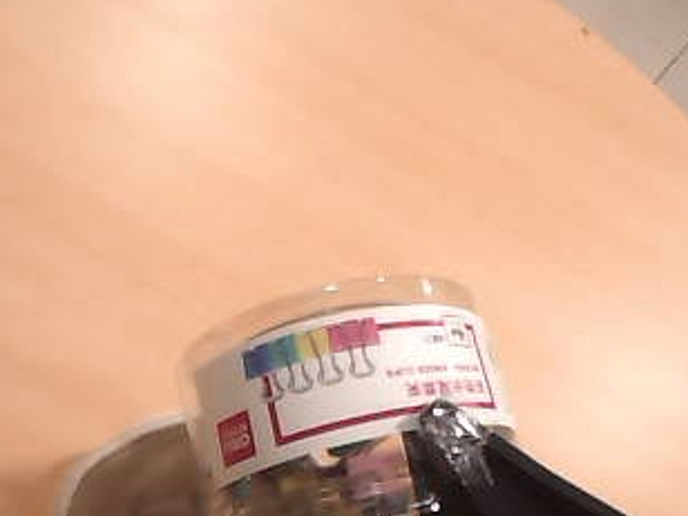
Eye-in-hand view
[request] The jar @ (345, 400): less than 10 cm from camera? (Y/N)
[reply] N.
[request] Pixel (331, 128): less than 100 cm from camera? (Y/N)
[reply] Y.
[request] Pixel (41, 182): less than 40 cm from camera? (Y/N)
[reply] N.
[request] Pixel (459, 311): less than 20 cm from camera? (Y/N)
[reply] N.
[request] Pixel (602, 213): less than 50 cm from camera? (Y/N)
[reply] N.
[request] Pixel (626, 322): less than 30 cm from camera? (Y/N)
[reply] N.
